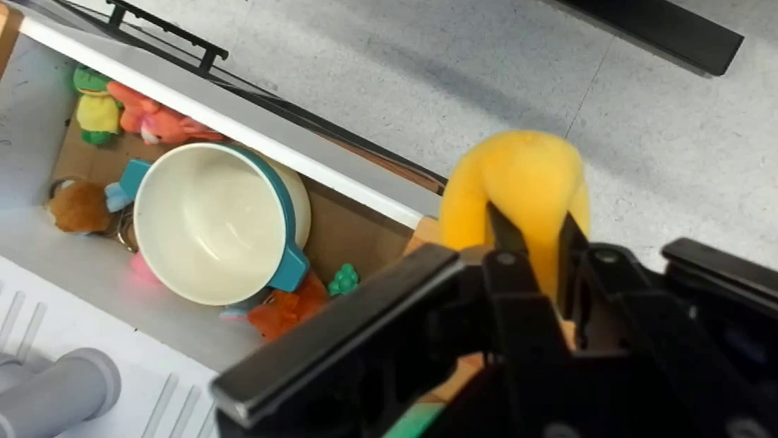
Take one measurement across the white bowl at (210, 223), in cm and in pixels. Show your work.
True span ≈ 13.3 cm
Edges: (133, 224), (310, 224)
Span in pixels = 310 - 133 = 177 px
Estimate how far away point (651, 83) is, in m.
0.89
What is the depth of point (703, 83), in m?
0.88
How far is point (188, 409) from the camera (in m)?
0.37
